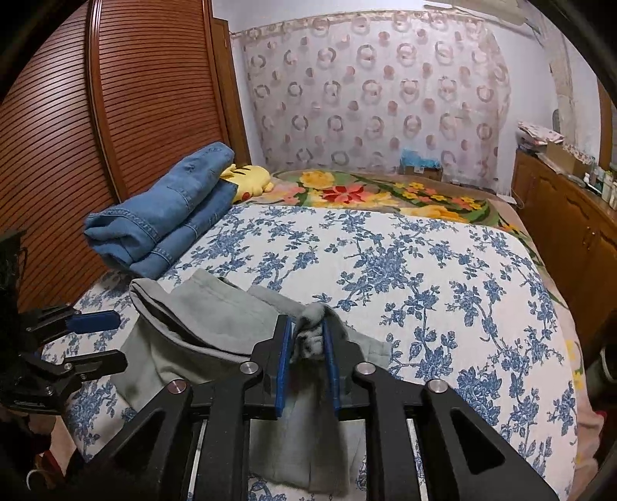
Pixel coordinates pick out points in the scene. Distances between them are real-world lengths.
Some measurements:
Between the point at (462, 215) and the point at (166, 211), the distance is 104.4 cm.
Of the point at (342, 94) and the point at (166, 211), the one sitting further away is the point at (342, 94).
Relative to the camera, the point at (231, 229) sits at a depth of 36.0 cm.
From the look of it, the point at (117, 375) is 13.3 cm from the camera.
